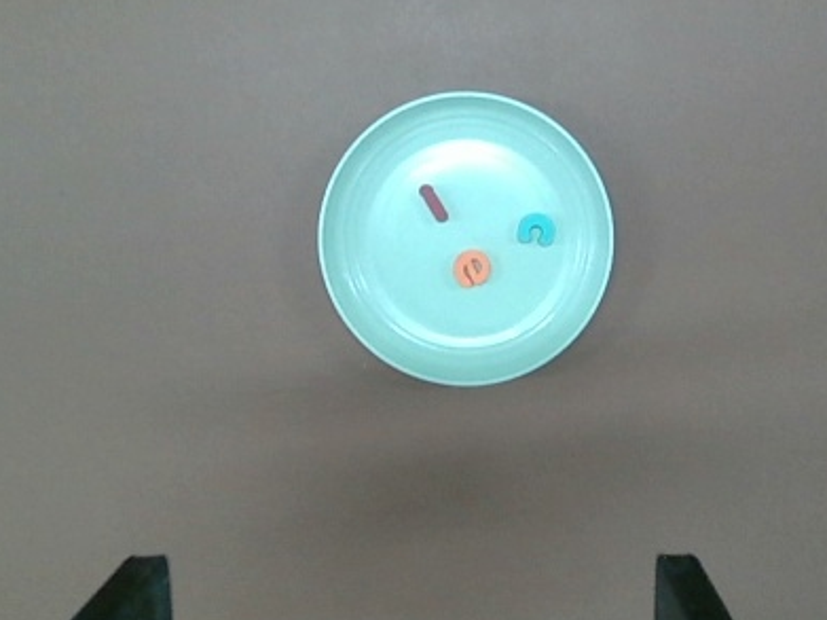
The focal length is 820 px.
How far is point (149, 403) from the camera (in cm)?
58.5
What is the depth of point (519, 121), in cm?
54.9
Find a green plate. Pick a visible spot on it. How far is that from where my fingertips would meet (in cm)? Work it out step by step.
Where the fingertips would meet: at (416, 573), depth ≈ 16.4 cm
Green plate: at (398, 303), depth ≈ 57.0 cm
Ahead = object depth − fingertip depth = 57.0 − 16.4 = 40.6 cm
Right of the fingertips ≈ -3.7 cm
Down from the fingertips ≈ -3.4 cm
Total distance = √(ahead² + right² + down²) = √(40.6² + (-3.7)² + (-3.4)²) = 40.9 cm
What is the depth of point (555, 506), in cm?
59.3
